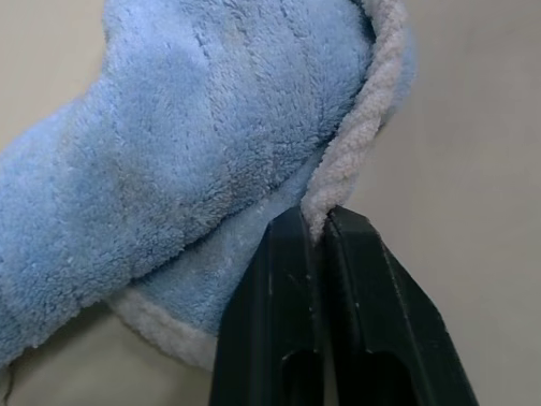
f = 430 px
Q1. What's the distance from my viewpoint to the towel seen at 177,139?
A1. Around 8.9cm.

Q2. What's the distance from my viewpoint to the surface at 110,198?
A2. Around 8.8cm.

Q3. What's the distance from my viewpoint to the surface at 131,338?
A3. Around 10.1cm.

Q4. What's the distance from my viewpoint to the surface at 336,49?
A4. Around 9.8cm.

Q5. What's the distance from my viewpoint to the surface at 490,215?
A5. Around 8.9cm.

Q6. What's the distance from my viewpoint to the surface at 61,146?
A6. Around 9.0cm.

